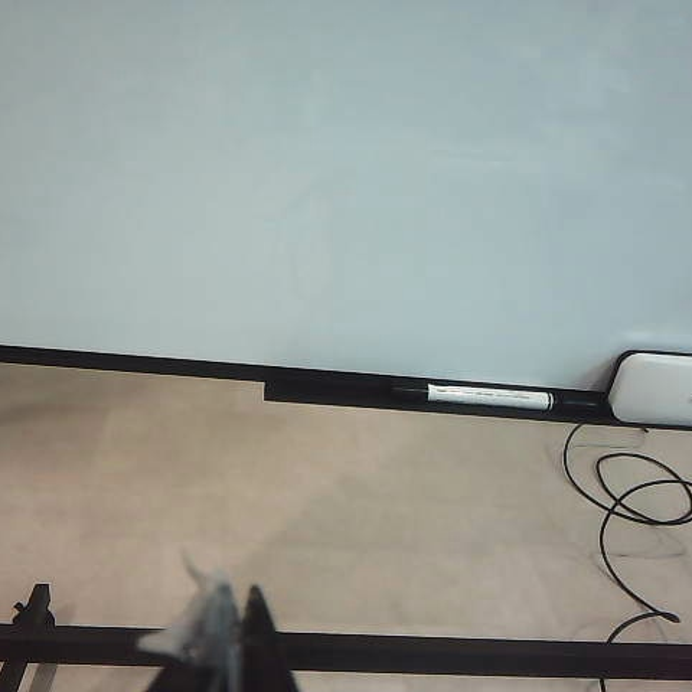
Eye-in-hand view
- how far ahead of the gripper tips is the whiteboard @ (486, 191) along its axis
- About 42.2cm.
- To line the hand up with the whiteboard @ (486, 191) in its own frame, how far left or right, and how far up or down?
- Go 14.5cm right and 5.5cm down.
